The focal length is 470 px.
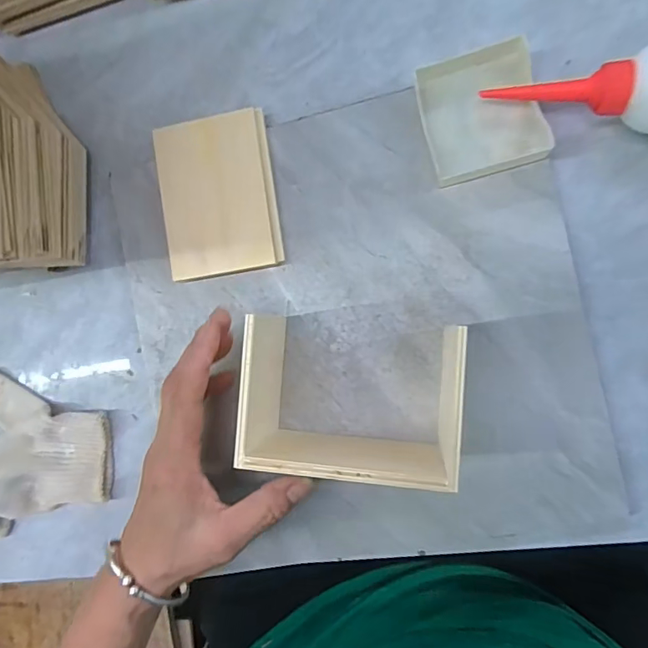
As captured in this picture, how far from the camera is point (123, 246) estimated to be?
0.347 m

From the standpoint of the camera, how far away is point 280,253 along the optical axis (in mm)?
321

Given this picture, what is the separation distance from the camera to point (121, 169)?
0.347 metres

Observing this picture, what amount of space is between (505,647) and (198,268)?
0.319 m

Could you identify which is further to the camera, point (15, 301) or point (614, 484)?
point (15, 301)

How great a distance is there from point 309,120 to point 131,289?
0.176 m

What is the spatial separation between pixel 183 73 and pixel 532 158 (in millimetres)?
255

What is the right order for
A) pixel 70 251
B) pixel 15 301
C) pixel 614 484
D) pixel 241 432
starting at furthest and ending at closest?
1. pixel 15 301
2. pixel 70 251
3. pixel 614 484
4. pixel 241 432

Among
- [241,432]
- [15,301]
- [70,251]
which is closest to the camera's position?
[241,432]

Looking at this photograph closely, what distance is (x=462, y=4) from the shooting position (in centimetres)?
32.0

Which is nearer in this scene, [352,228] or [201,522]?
[201,522]

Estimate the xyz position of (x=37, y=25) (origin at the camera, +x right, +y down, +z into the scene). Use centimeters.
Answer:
(-22.2, -23.1, 36.4)

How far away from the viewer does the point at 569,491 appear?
294 millimetres

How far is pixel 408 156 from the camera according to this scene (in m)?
0.317

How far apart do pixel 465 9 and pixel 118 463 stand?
407 mm

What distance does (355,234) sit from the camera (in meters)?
0.320

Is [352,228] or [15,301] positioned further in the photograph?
[15,301]

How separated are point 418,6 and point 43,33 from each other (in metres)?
0.291

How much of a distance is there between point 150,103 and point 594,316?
13.58 inches

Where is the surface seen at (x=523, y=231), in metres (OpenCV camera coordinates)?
(0.129, -0.060, 0.303)

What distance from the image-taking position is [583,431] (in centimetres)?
29.5

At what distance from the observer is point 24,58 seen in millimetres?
373

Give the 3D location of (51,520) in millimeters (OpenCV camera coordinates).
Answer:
(-208, 150, 358)
